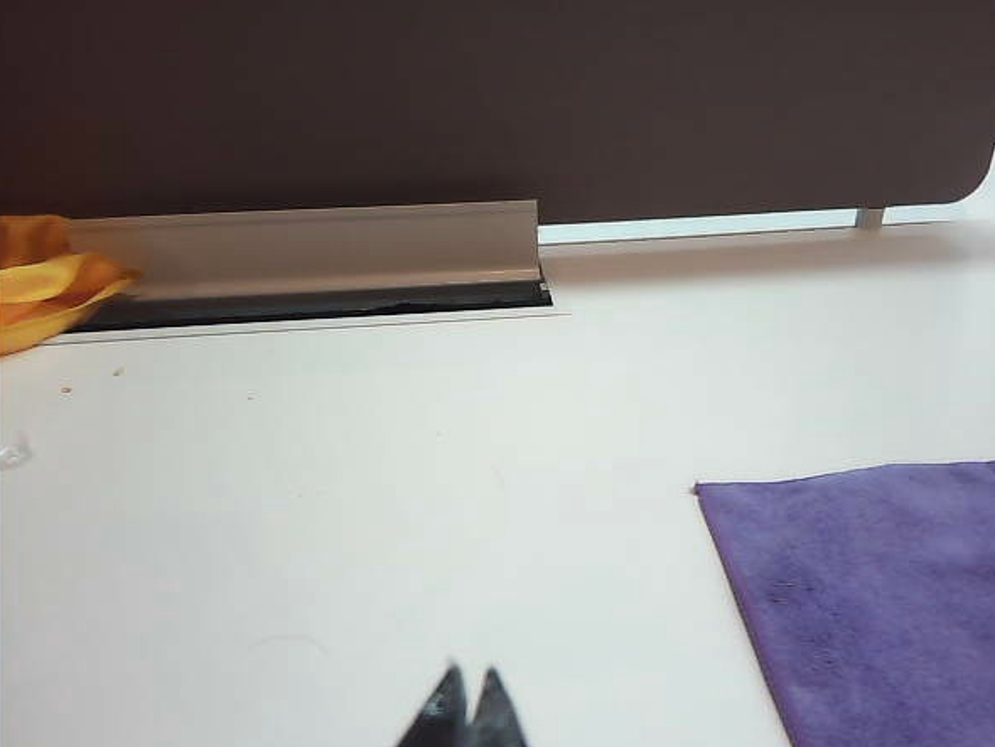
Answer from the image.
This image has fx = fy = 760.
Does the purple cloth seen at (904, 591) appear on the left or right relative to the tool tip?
Hmm, right.

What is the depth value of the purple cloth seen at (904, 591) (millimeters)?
Its depth is about 309 mm.

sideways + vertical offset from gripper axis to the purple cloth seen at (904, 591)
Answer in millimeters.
You'd move 152 mm to the right and 141 mm down.

